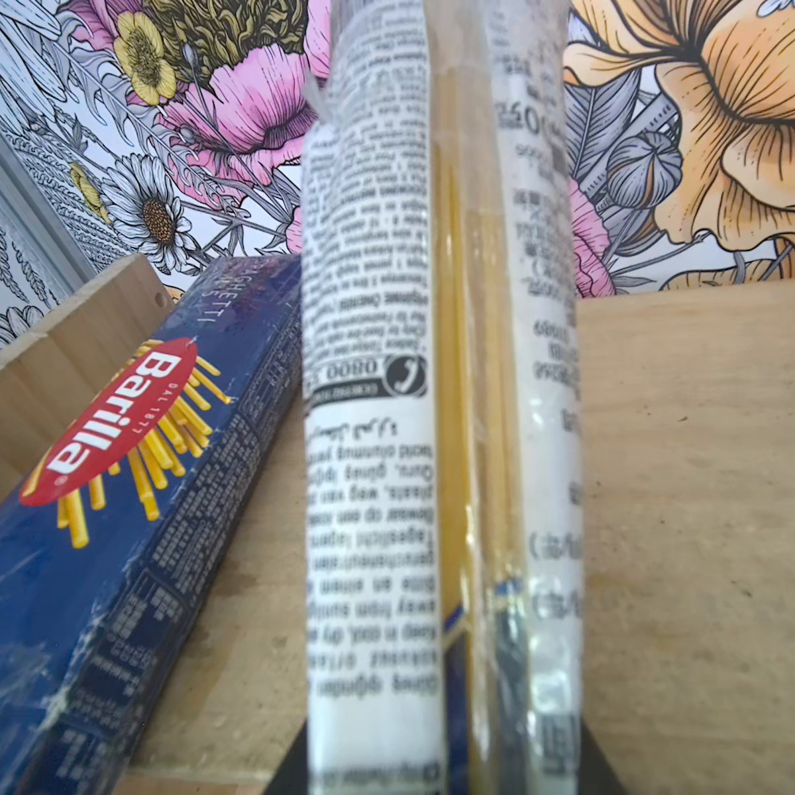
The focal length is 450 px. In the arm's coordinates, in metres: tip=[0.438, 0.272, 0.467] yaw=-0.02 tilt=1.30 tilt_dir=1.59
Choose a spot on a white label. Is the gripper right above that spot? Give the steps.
White label: at (377, 707)
Where the gripper would land: (454, 722)
Error right in the picture ≈ -0.001 m
Error up in the picture ≈ -0.018 m (as if seen from straight overhead; perspective puts the point's pixel above the landing spot)
Picture right, in the arm's axes = (cos(yaw), sin(yaw)) = (cos(-0.02), sin(-0.02)) = (1.000, -0.020)
Picture up, in the arm's axes = (-sin(yaw), cos(yaw)) = (0.020, 1.000)
Move = error right · picture right + error up · picture up = -0.001 · (1.000, -0.020) + (-0.018) · (0.020, 1.000) = (-0.001, -0.018) m
New position = tip + move = (0.438, 0.272) + (-0.001, -0.018) = (0.437, 0.254) m
Length of the move = √((-0.001)² + (-0.018)²) = 0.018 m
Lined up (within 0.02 m)? 0.018 < 0.02, so yes
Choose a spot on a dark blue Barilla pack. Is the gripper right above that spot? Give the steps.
Dark blue Barilla pack: at (2, 693)
Where the gripper would land: (454, 722)
Error right in the picture ≈ -0.093 m
Error up in the picture ≈ -0.001 m
Picture right, in the arm's axes = (cos(yaw), sin(yaw)) = (cos(-0.02), sin(-0.02)) = (1.000, -0.020)
Picture up, in the arm's axes = (-sin(yaw), cos(yaw)) = (0.020, 1.000)
Move = error right · picture right + error up · picture up = -0.093 · (1.000, -0.020) + (-0.001) · (0.020, 1.000) = (-0.093, 0.001) m
New position = tip + move = (0.438, 0.272) + (-0.093, 0.001) = (0.345, 0.273) m
Length of the move = √((-0.093)² + 0.001²) = 0.093 m
Lined up (within 0.02 m)? 0.093 ≥ 0.02, so no
